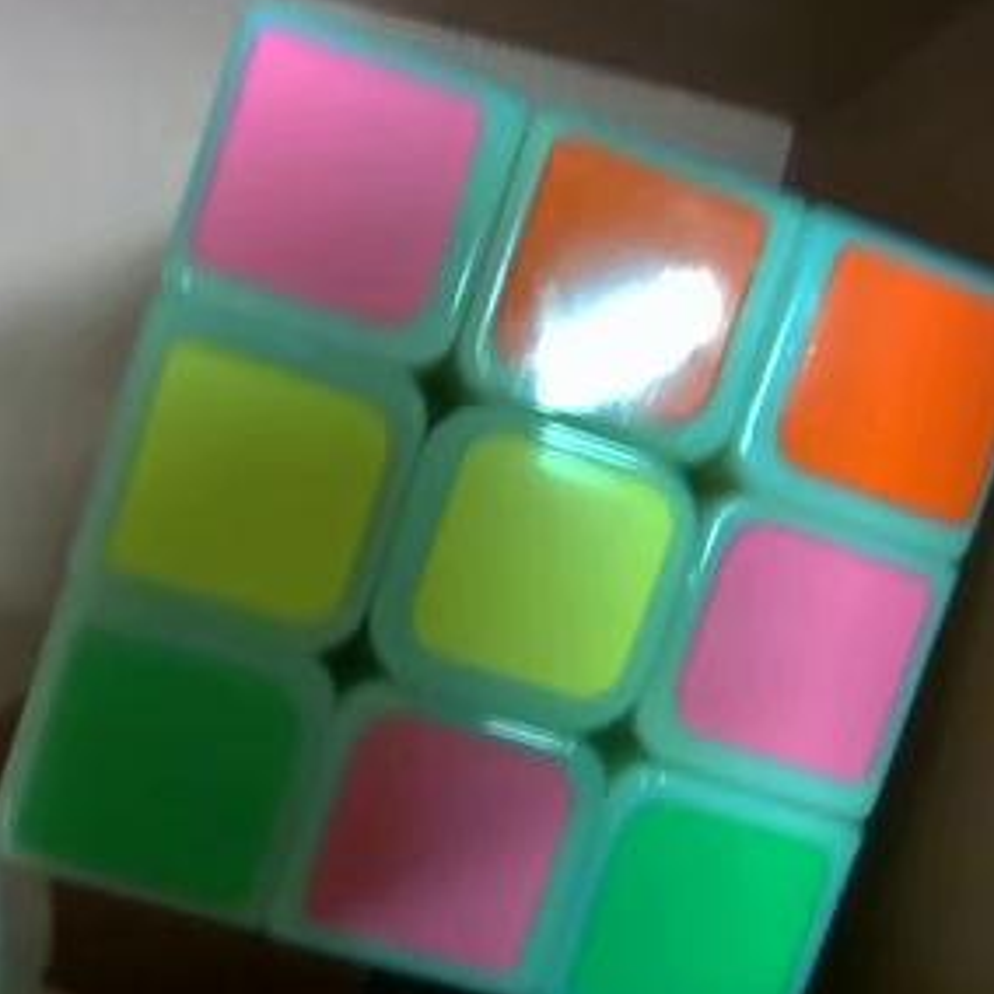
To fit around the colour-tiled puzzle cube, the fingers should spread 5.6 centimeters.
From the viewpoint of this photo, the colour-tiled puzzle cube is 7.4 centimeters away.
